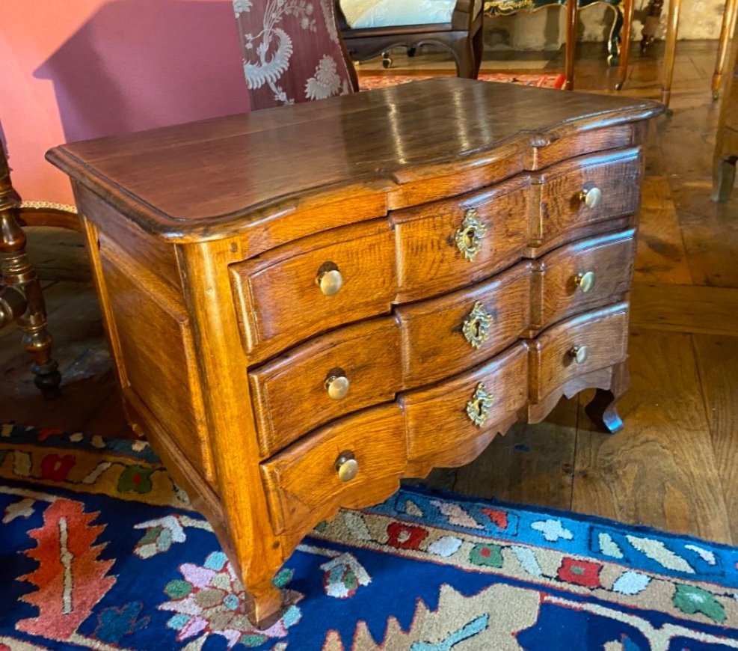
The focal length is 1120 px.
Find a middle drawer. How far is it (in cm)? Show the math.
Position in the image: (431, 340)
Edge pixels: (255, 411), (629, 256)
Apparent span = √((629 − 255)² + (411 − 256)²) = 405 px
Physical span ≈ 47.4 cm
Distance = focal length × physical span ÷ apparent span = 1120 × 47.4 ÷ 405 = 131.1 cm
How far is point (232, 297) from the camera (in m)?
1.143
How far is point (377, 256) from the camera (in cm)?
123.1
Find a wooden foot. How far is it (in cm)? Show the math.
Position in the image: (609, 401)
Edge pixels: (600, 428), (623, 361)
Apparent span = √((623 − 600)² + (428 − 361)²) = 71 px
Physical span ≈ 10.4 cm
Distance = focal length × physical span ÷ apparent span = 1120 × 10.4 ÷ 71 = 164.1 cm
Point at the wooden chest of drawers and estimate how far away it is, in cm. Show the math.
Position in the image: (358, 289)
Edge pixels: (120, 370), (636, 195)
Apparent span = √((636 − 120)² + (370 − 195)²) = 545 px
Physical span ≈ 63.0 cm
Distance = focal length × physical span ÷ apparent span = 1120 × 63.0 ÷ 545 = 129.5 cm
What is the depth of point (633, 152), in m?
1.418
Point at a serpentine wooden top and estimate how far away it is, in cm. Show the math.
Position in the image: (329, 149)
Edge pixels: (78, 180), (656, 104)
Apparent span = √((656 − 78)² + (180 − 104)²) = 583 px
Physical span ≈ 68.1 cm
Distance = focal length × physical span ÷ apparent span = 1120 × 68.1 ÷ 583 = 130.8 cm
